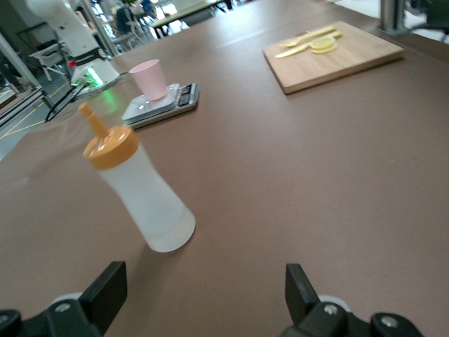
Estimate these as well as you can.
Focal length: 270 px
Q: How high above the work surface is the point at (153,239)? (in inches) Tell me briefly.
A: Measured up from the work surface, the point at (153,239) is at 1.0 in.
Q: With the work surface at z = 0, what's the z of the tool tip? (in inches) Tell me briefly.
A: The fingertips are 4.7 in off the work surface.
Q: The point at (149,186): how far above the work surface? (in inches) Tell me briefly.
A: The point at (149,186) is 4.0 in above the work surface.
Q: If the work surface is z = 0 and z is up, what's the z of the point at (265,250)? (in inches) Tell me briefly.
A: Relative to the work surface, the height of the point at (265,250) is 0.0 in.
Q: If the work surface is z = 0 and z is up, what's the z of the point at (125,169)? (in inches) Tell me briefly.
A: The point at (125,169) is 5.3 in above the work surface.
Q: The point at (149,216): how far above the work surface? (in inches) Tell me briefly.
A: Relative to the work surface, the height of the point at (149,216) is 2.5 in.
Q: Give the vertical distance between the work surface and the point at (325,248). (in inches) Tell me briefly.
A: Measured up from the work surface, the point at (325,248) is at 0.0 in.
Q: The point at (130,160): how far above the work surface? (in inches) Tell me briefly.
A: The point at (130,160) is 5.5 in above the work surface.
